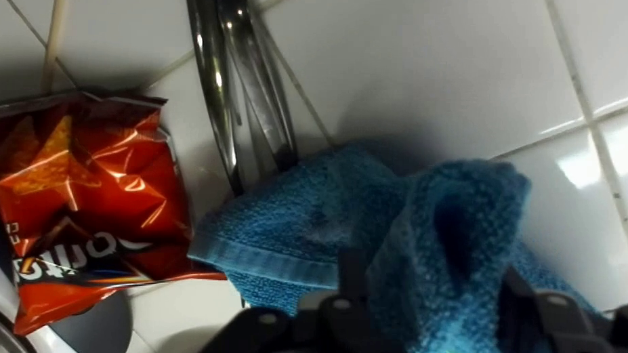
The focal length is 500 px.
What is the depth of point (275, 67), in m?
0.238
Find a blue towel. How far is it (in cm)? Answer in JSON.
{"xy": [301, 206], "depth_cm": 23.2}
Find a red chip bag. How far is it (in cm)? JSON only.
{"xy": [74, 154], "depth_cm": 25.1}
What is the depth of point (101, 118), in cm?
24.7
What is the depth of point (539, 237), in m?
0.255
